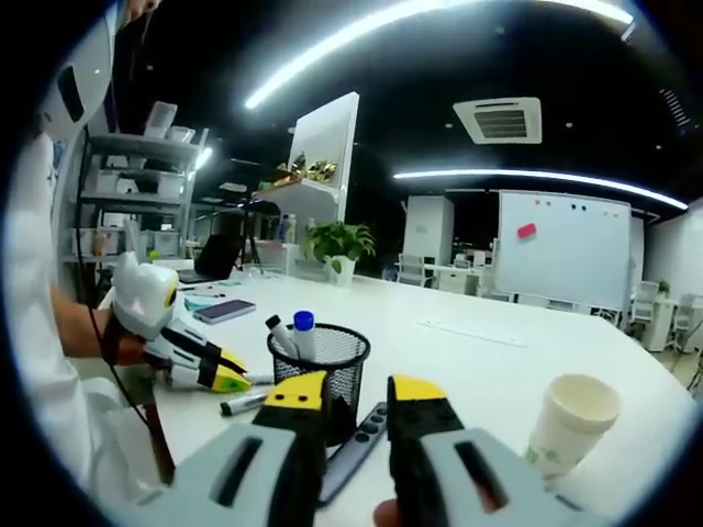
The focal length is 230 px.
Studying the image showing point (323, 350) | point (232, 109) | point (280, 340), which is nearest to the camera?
point (280, 340)

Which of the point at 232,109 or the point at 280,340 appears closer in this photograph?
the point at 280,340

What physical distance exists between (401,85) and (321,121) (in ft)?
3.698

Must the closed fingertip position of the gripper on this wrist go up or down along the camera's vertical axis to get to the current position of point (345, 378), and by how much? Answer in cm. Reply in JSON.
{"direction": "down", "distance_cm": 3.1}

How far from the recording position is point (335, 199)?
1436 mm

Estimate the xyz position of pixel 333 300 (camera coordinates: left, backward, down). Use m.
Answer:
(0.097, -0.771, 0.123)

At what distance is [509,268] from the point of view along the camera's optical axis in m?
1.130

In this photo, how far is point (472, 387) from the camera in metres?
0.274

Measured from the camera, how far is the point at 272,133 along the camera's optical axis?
3.248m

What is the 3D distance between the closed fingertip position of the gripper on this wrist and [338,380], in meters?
0.051

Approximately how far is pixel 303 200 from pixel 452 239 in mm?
5436

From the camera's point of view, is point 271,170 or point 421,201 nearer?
point 271,170

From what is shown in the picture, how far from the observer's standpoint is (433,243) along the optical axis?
228.60 inches

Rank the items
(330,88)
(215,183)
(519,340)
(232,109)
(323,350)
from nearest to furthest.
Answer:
(323,350) < (519,340) < (330,88) < (232,109) < (215,183)

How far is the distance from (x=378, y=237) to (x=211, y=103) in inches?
184.78

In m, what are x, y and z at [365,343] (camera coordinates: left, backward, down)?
(-0.003, -0.199, 0.071)

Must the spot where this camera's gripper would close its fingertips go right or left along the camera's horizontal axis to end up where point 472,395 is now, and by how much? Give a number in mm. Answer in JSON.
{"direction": "right", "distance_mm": 140}

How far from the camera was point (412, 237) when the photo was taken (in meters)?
6.125

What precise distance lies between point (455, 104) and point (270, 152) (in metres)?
3.503

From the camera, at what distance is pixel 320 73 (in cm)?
183.4

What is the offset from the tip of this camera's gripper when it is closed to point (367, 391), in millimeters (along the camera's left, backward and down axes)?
(4, -138, 109)

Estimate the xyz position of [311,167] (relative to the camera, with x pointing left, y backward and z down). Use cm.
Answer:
(30.8, -130.0, -58.9)

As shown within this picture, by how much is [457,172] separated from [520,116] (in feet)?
7.418

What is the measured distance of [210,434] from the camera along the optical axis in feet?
0.443

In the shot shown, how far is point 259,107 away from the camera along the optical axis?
8.068 ft

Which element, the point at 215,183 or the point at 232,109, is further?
the point at 215,183

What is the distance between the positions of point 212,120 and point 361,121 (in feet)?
7.915
